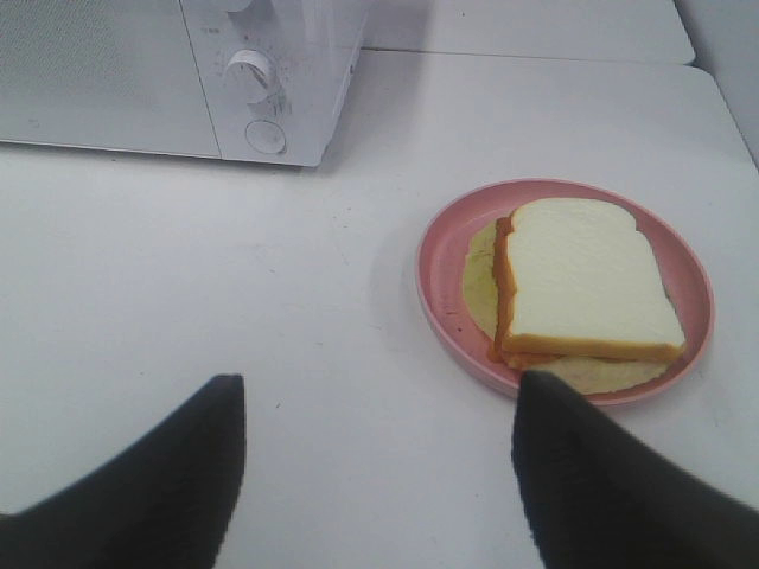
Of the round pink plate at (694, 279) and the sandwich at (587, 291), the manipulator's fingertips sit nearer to the sandwich.
